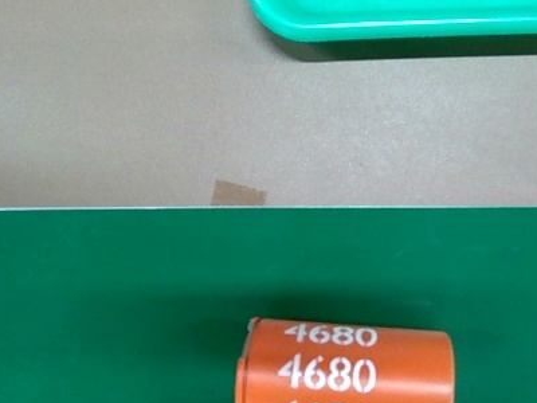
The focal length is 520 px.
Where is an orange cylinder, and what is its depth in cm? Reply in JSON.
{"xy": [348, 382], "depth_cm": 17.2}
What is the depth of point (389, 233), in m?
0.22
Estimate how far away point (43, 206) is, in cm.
29.3
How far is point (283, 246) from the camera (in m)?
0.22
